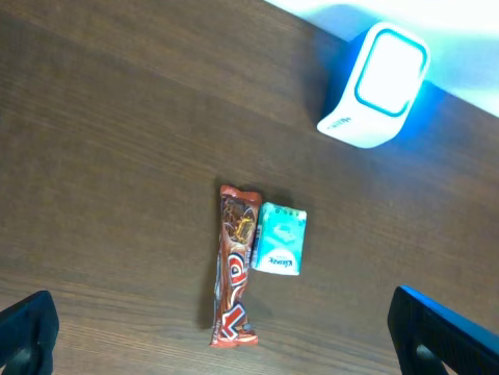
Side offset from my fingertips to the teal packet (cm)? Round it. Use a full sentence.
The sideways correction needed to align the end effector with the teal packet is 6 cm right.

Approach-axis distance from fingertips to the teal packet, please. Give it in cm. Round it. Use a full sentence.
To be level with the teal packet, the gripper must still advance 25 cm.

